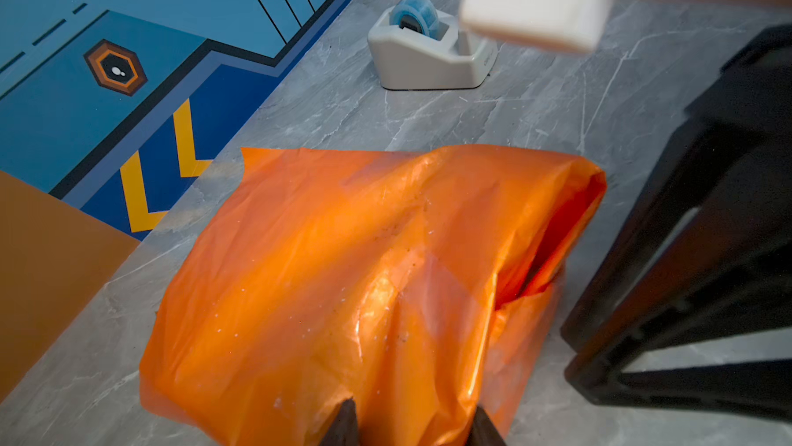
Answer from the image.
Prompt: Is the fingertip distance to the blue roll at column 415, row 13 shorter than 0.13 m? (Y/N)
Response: N

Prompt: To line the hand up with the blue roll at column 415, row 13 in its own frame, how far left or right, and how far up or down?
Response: 0.007 m right, then 0.145 m up

